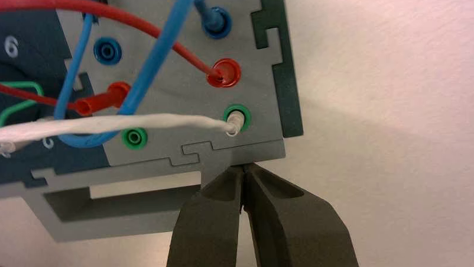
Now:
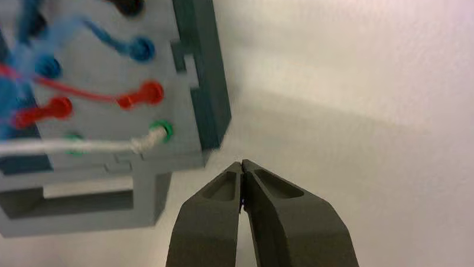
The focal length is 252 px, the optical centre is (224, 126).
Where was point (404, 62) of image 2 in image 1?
[448, 79]
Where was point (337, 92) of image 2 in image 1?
[371, 104]
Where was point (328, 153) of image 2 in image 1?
[353, 167]
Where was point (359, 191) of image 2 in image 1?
[380, 209]
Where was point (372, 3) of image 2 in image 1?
[422, 13]
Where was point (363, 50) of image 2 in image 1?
[405, 63]
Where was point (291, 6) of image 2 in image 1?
[333, 8]
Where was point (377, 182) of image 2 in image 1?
[401, 202]
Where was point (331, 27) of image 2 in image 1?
[374, 35]
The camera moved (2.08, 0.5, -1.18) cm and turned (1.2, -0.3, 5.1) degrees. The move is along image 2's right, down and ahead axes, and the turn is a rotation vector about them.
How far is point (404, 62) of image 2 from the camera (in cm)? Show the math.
Same point in image 1: (448, 79)
Lens distortion: small
Without the rotation = (448, 79) rotated by (-1.2, 0.3, -5.1) degrees = (445, 64)
Disparity in x = 445 − 404 = 41 px
Pixels from centre = 445 − 224 = 221 px
Depth = (focal length × move right − pixels from centre × move ahead) ÷ disparity = (252 × 2.08 − 221 × (-1.18)) ÷ 41 = (524.16 − (-260.78)) ÷ 41 = 784.94 ÷ 41 = 19.1 cm
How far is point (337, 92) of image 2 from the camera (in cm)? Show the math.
Same point in image 1: (371, 104)
Lens distortion: small
Without the rotation = (371, 104) rotated by (-1.2, 0.3, -5.1) degrees = (370, 96)
Disparity in x = 370 − 337 = 33 px
Pixels from centre = 370 − 224 = 146 px
Depth = (focal length × move right − pixels from centre × move ahead) ÷ disparity = (252 × 2.08 − 146 × (-1.18)) ÷ 33 = (524.16 − (-172.28)) ÷ 33 = 696.44 ÷ 33 = 21.1 cm
